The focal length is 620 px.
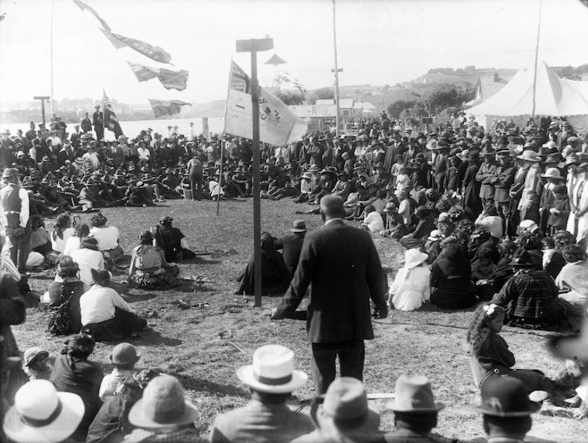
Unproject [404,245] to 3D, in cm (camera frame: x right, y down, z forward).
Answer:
(221, 49, 1240)

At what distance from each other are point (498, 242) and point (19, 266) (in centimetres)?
841

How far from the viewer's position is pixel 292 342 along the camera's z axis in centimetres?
778

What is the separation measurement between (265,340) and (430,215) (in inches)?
217

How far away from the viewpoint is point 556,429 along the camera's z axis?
18.0 feet

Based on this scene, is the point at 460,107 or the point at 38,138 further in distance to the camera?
the point at 460,107

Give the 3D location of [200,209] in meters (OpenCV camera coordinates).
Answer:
(-2.83, -0.36, 18.72)

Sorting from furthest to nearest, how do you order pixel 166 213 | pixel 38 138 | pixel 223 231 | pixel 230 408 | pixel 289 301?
pixel 38 138 > pixel 166 213 > pixel 223 231 > pixel 230 408 > pixel 289 301

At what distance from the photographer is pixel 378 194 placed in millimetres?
15748

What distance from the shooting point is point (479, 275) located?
961 centimetres

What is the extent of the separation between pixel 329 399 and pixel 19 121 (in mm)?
34246

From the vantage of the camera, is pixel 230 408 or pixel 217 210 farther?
pixel 217 210

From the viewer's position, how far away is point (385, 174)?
1804 cm

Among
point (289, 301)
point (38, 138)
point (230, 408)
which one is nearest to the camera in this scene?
point (289, 301)

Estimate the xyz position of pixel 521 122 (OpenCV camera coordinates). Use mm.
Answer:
(14436, -6278, 39236)

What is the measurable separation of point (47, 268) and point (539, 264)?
8.70 meters

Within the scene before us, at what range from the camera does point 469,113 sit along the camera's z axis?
22.5 meters

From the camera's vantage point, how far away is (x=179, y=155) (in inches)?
1028

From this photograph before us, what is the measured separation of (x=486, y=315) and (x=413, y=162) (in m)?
11.3

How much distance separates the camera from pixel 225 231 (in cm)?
1530

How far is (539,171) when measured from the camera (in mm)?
12002

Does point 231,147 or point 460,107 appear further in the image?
point 460,107

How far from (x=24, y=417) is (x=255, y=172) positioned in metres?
5.77
